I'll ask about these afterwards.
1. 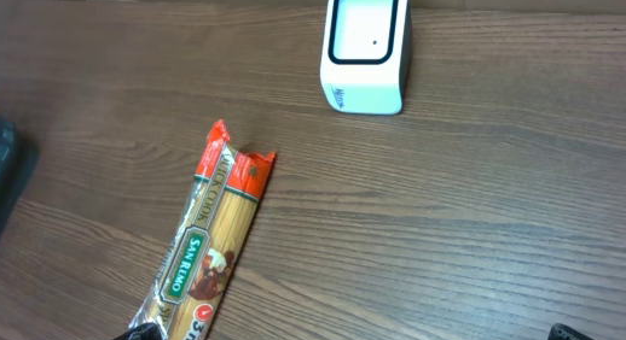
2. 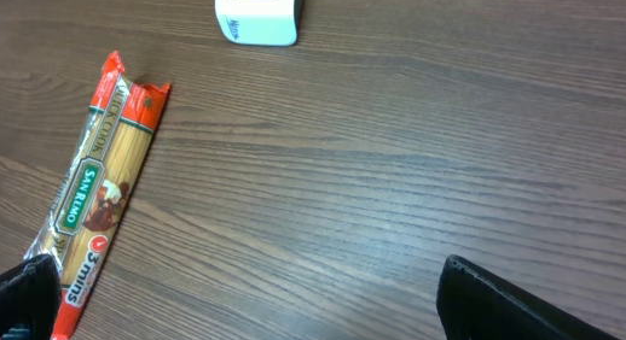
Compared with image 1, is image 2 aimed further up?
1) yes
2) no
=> 2) no
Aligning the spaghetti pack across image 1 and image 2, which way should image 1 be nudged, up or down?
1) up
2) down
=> 1) up
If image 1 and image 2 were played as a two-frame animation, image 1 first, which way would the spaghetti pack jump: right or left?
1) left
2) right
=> 1) left
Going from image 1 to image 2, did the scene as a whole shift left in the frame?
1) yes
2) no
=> 1) yes
